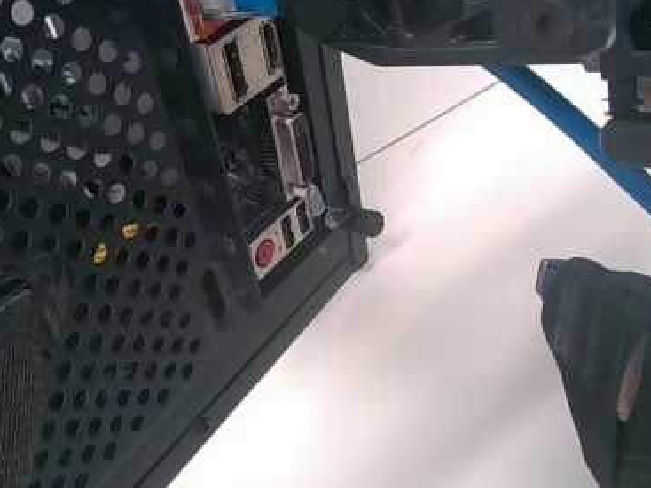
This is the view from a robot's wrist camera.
I'm trying to figure out how much farther back point (332,102) is than point (327,38). Any idea? Use centimeters. Reply in plain English. Answer: By about 8.6 cm.
So how far away from us is point (250,336) in this picture? Use centimeters. Reply in plain English. Answer: Close to 22.8 cm.
Estimate how far point (250,336) lies from point (589,281) in the physical scene. Use centimeters. Reply in plain English. Answer: ~14.9 cm
How far is point (327,38) located from point (181,174)? Use centimeters. Reply in plain English. Answer: approx 6.1 cm
Is point (589,281) more than 5 cm from where the picture was taken? Answer: Yes
If you stretched a string from point (297,325) straight to point (144,396), how long would it be? Use centimeters. Reply in plain English. Answer: About 7.0 cm apart.
I'm checking: point (181,174) further than 10 cm from the camera? Answer: Yes
